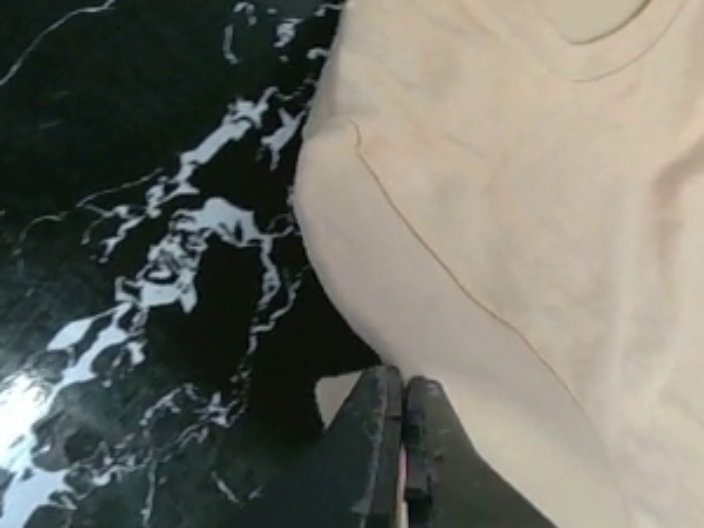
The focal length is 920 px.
Compute the depth of the surface at column 585, row 92 in camera coordinates. Tell me briefly.
About 40.0 centimetres from the camera.

Compute the depth of the surface at column 184, row 479 in camera coordinates. Tell me briefly.
About 33.3 centimetres from the camera.

Compute the depth of the surface at column 278, row 456 in camera coordinates. Tell me briefly.
About 35.1 centimetres from the camera.

